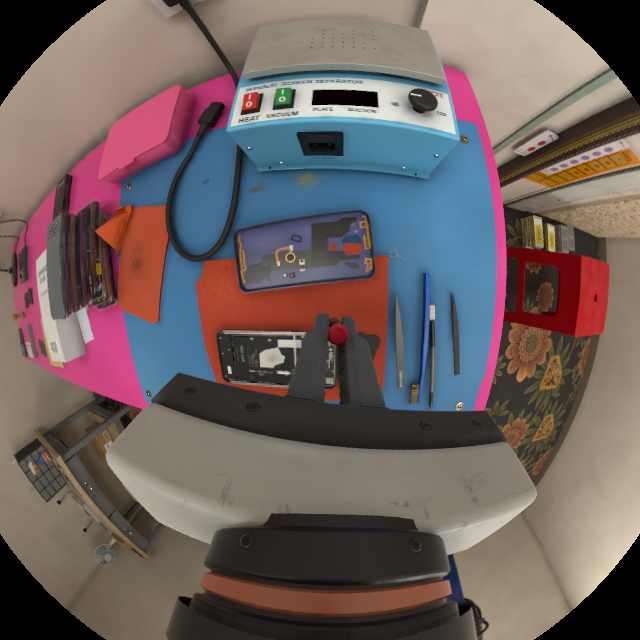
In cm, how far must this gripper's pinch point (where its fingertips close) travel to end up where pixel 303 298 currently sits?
8.1

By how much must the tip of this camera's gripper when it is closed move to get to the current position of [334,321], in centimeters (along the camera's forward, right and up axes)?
(-2.2, -0.1, 0.5)

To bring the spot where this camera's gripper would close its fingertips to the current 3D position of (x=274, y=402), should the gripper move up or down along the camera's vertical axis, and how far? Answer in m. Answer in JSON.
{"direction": "down", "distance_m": 0.021}

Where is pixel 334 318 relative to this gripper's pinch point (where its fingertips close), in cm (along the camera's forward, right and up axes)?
(-0.2, 0.0, 0.8)

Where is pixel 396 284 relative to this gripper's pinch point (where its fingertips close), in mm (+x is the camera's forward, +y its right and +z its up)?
(57, 79, 49)

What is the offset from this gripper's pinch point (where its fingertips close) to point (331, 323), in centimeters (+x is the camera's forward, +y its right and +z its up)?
(-2.3, -0.4, 0.4)

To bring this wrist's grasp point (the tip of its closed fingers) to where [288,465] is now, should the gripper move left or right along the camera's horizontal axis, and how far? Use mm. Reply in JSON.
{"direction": "left", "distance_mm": 21}

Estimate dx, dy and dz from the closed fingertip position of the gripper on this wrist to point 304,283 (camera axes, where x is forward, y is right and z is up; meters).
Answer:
(0.061, -0.031, 0.049)

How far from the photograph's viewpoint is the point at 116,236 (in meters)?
0.272

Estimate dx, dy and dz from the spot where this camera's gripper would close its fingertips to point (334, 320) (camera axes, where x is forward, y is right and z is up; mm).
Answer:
(-20, -1, 6)

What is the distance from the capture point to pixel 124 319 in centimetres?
31.7

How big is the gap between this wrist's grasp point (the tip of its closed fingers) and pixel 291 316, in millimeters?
87

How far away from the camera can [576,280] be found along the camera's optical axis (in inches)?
17.97

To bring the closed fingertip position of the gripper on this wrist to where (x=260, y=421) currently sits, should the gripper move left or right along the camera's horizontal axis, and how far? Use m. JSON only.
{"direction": "left", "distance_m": 0.031}

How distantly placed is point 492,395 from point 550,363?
542 millimetres

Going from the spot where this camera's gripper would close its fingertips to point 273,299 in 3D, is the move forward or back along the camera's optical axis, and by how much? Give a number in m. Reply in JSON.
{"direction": "forward", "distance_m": 0.070}

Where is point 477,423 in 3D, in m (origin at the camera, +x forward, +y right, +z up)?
(0.068, 0.060, -0.039)

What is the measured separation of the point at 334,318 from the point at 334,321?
0.79 inches

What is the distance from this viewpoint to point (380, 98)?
5.20 inches
